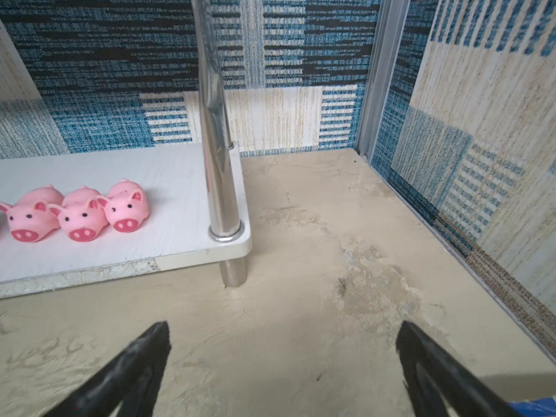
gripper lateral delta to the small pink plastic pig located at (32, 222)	20 cm to the left.
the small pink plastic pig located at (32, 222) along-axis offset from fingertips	10 cm.
